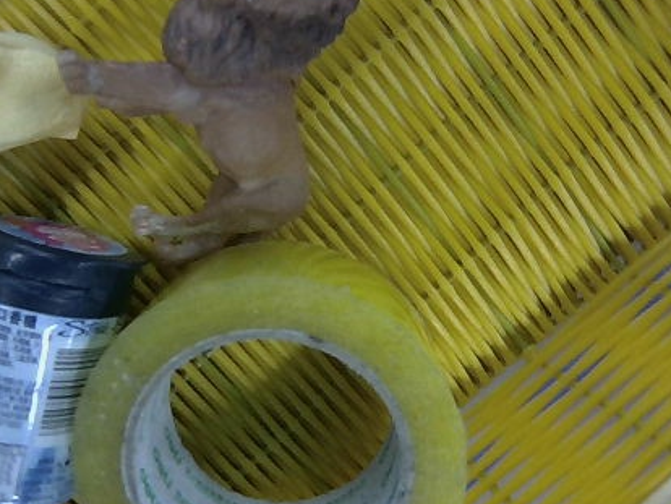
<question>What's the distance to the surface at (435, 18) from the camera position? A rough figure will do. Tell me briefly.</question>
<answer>Roughly 241 mm.</answer>
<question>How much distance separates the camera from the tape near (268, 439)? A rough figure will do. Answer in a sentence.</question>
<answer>It's 262 mm away.</answer>
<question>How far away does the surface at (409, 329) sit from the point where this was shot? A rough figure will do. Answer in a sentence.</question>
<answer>It's roughly 205 mm from the lens.</answer>
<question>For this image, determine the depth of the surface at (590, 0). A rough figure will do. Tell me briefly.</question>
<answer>Looks like 246 mm.</answer>
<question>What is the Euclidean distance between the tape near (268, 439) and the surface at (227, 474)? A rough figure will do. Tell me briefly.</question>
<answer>About 19 mm apart.</answer>
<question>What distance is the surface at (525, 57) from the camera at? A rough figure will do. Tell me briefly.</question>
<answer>251 mm or so.</answer>
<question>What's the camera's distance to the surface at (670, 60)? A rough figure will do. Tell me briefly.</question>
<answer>254 mm, roughly.</answer>
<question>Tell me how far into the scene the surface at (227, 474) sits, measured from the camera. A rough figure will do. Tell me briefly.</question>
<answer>262 mm from the camera.</answer>
